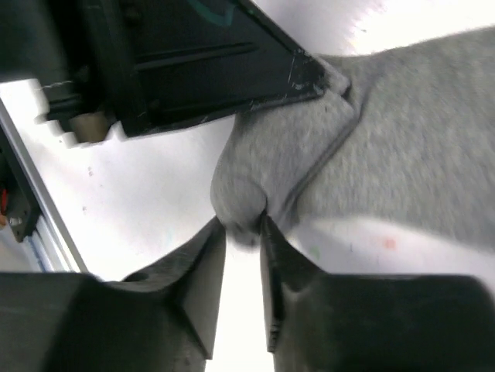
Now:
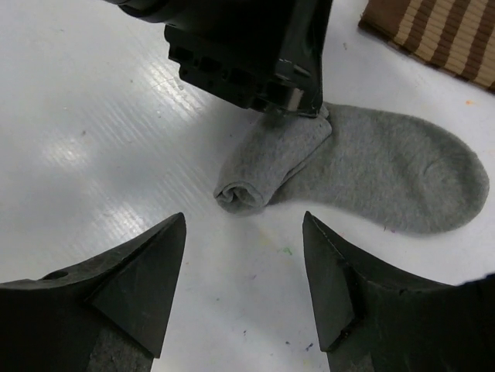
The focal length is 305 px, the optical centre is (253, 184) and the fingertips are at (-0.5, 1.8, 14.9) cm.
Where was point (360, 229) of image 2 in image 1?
[412, 245]
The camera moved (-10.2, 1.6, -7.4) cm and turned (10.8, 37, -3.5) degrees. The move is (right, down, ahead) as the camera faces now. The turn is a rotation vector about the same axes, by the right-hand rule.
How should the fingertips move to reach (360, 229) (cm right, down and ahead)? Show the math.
In image 1: (412, 245)
Lens distortion: small
With the camera's turn undone = (412, 245) rotated by (-10.8, -37, 3.5) degrees = (199, 303)
Shift in x = 199 - 360 = -161 px
Pixels from centre = 199 - 253 = -54 px
Depth = (focal length * move right - pixels from centre * move ahead) / shift = (305 * (-10.2) - (-54) * (-7.4)) / (-161) = (-3111 - 399.6) / (-161) = -3510.6 / (-161) = 21.8 cm
Right of the camera = (x - centre x) * depth / focal length = (360 - 253) * 21.8 / 305 = 7.6 cm
Down from the camera = (y - centre y) * depth / focal length = (229 - 184) * 21.8 / 305 = 3.2 cm
From the fingertips = (right, down, depth) - fingertips = (7.6, 3.2, 21.8) - (-0.5, 1.8, 14.9) = (8.1, 1.4, 6.9) cm
If I closed now, would that point be between the fingertips? no
